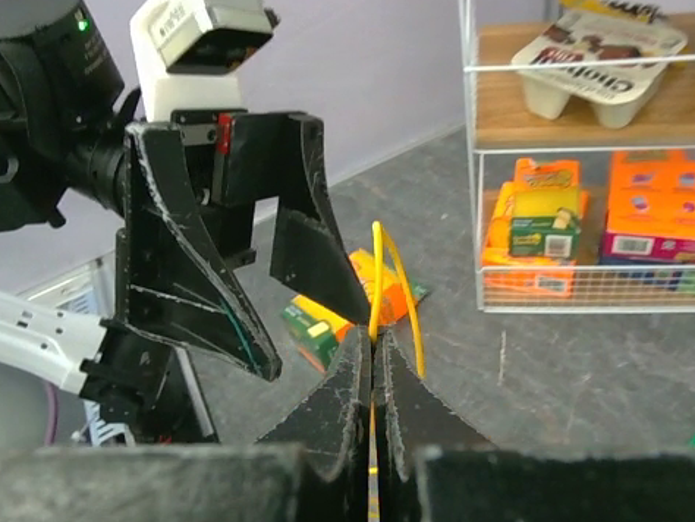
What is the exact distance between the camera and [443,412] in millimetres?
91

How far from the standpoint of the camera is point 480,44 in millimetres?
570

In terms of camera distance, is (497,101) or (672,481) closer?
(672,481)

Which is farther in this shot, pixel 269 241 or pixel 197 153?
pixel 269 241

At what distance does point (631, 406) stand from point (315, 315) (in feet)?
1.102

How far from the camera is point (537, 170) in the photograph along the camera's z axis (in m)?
0.649

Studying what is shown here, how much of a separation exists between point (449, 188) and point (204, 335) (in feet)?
1.945

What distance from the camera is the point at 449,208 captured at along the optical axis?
784mm

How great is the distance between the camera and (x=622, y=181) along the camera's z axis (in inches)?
23.38

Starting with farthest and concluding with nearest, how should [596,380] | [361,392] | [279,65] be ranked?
[279,65] > [596,380] > [361,392]

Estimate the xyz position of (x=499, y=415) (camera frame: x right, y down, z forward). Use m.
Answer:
(0.155, 0.158, 0.575)

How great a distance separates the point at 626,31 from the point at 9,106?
1.469ft

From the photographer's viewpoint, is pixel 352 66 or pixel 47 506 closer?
pixel 47 506

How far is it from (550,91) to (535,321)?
0.924 feet

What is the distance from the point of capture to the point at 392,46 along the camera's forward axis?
32.88 inches

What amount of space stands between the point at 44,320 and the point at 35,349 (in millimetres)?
28

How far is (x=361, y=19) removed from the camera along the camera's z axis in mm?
791

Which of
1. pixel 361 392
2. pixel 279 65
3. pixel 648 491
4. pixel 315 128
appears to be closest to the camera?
pixel 648 491

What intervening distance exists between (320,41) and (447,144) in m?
0.241

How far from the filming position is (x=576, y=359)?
59.8 centimetres

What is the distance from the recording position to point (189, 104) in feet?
0.929

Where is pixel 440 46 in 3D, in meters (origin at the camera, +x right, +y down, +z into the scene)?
(0.142, -0.326, 0.868)

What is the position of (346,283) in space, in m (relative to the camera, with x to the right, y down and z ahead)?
(0.000, 0.013, 0.322)
